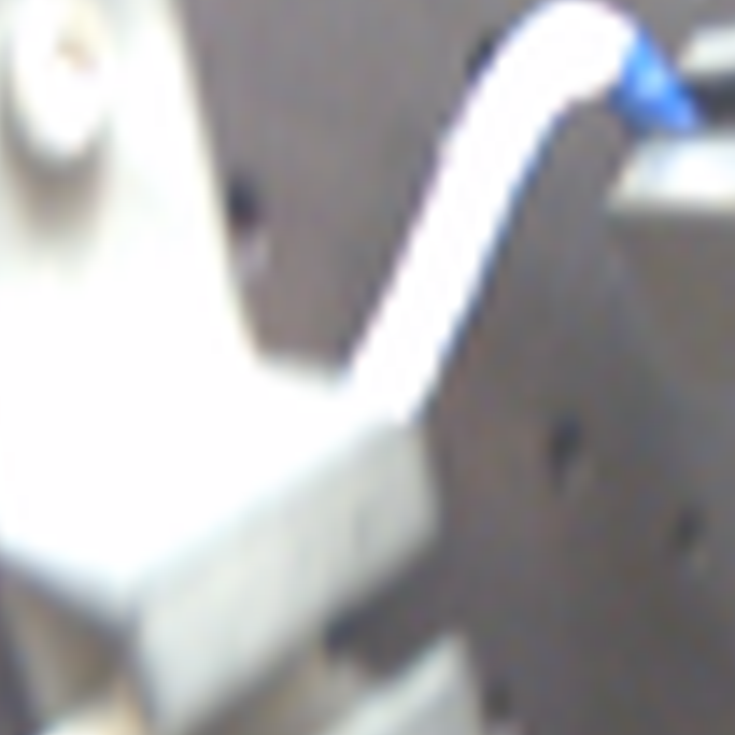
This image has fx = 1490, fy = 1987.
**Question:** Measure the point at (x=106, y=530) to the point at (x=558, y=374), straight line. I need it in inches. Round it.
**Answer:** Approximately 3in

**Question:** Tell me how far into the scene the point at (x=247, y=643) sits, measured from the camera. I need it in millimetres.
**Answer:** Approximately 109mm

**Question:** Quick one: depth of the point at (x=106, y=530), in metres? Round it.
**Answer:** Approximately 0.11m

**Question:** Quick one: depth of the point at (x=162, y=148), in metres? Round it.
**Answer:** Approximately 0.13m

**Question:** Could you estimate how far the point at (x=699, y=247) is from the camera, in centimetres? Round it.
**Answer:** Approximately 13cm

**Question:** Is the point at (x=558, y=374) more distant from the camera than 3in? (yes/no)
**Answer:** Yes

